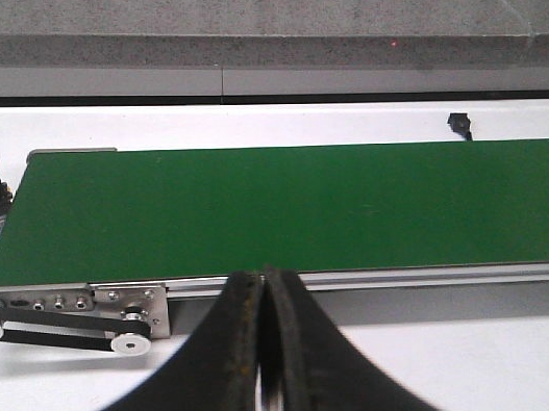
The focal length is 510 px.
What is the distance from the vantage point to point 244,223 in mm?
407

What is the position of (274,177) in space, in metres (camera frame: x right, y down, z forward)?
(0.000, -0.025, 0.448)

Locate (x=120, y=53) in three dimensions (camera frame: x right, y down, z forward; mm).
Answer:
(-180, -178, 590)

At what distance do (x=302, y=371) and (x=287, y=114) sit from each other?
586 mm

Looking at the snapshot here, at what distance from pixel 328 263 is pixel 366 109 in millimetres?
334

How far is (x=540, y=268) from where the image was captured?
1.286ft

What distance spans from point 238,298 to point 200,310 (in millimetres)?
337

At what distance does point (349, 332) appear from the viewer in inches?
16.63

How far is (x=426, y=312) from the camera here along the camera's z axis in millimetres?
438

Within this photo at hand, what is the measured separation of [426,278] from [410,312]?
6.1 centimetres

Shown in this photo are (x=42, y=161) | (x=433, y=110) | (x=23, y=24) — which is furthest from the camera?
(x=433, y=110)

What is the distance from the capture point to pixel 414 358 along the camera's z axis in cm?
40.7

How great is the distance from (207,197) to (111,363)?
148 mm

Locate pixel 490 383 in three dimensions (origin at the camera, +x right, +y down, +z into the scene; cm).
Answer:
(16.1, 13.3, 39.4)

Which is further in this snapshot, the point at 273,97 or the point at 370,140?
the point at 273,97

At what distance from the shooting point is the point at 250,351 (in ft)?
0.266

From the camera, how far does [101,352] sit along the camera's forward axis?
1.295 feet

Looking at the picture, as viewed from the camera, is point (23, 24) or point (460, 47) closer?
point (23, 24)

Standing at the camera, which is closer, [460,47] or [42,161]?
[42,161]

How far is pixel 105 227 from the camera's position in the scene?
39.7 cm

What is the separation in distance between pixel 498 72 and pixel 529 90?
6.1 centimetres

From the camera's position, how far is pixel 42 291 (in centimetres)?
35.1

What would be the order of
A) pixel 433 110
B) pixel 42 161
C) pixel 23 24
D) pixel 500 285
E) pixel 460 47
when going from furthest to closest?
pixel 433 110
pixel 460 47
pixel 23 24
pixel 42 161
pixel 500 285
